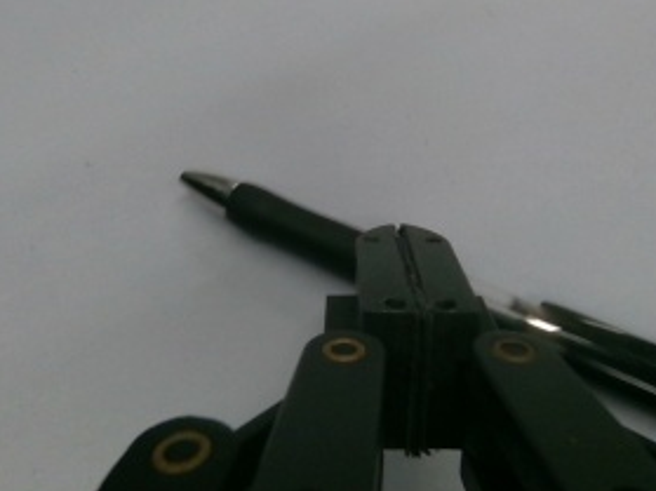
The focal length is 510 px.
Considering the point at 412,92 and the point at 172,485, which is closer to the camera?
the point at 172,485

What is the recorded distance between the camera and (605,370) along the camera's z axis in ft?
0.302

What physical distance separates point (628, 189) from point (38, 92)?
0.166 m

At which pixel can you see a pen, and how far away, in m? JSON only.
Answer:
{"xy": [292, 217], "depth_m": 0.125}

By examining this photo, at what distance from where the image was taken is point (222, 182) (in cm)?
13.3

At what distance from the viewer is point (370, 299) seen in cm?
7.9

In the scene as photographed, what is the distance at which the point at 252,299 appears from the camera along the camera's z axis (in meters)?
0.121

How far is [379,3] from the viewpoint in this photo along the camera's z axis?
6.15 inches

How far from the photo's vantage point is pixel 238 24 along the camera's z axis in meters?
0.156

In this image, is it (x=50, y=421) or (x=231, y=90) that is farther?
(x=231, y=90)

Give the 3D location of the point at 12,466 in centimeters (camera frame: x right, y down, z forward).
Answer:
(-6.7, 4.7, 11.0)

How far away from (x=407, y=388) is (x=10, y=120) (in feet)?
0.450

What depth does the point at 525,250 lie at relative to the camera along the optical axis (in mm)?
122

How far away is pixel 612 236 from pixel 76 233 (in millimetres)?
134

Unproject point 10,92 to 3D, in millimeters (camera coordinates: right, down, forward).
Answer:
(-93, -45, 151)

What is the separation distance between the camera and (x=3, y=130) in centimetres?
14.5

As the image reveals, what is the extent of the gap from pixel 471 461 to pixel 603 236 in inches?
2.92

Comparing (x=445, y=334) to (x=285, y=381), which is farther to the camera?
(x=285, y=381)
